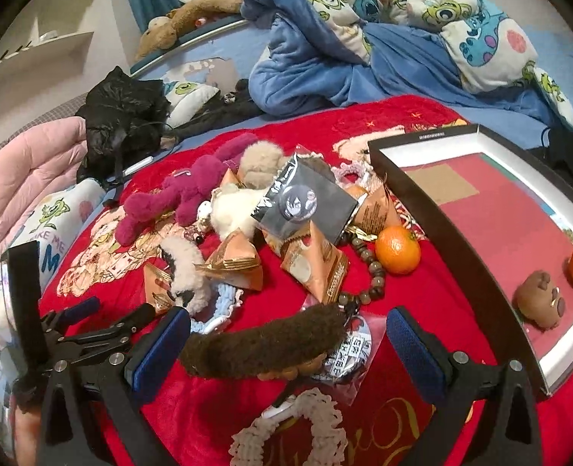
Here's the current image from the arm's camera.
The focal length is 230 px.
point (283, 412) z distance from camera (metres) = 0.106
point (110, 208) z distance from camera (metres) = 0.475
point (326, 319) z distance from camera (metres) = 0.124
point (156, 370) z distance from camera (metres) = 0.068
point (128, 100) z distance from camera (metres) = 0.780
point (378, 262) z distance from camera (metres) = 0.171
